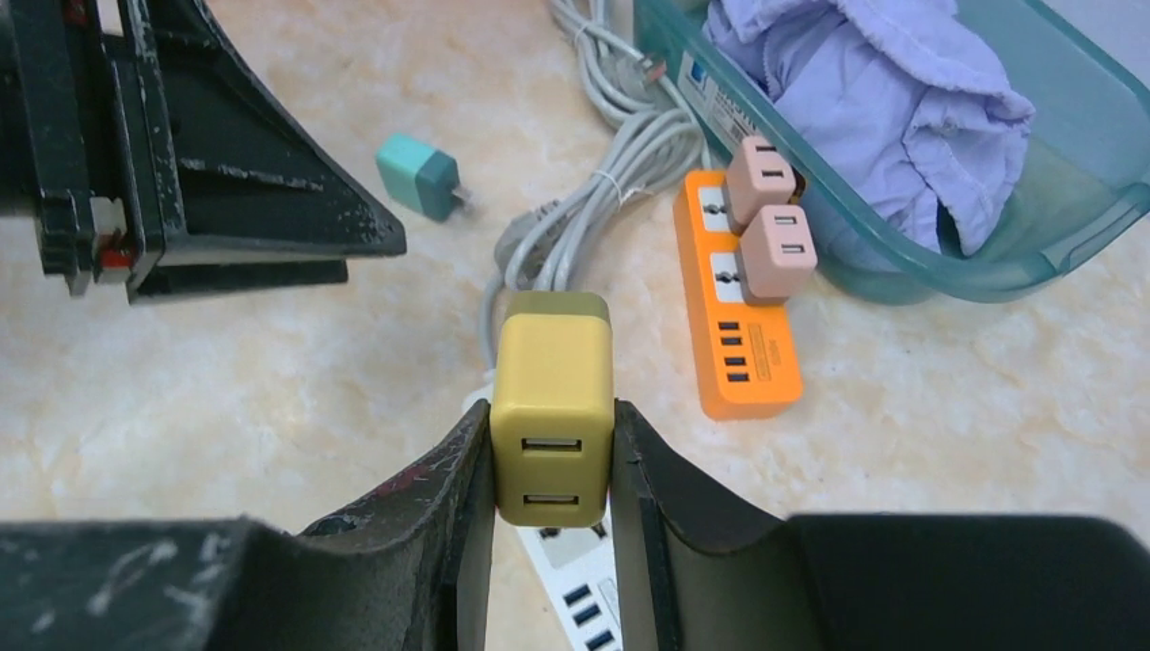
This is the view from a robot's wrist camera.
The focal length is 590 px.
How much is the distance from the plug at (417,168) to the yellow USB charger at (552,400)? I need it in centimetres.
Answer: about 26.9 cm
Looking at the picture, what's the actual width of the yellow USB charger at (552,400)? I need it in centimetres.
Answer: about 2.5 cm
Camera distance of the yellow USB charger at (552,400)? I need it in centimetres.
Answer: about 11.9 cm
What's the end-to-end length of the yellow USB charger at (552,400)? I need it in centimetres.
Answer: about 5.4 cm
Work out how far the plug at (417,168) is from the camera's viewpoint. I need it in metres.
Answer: about 0.348 m
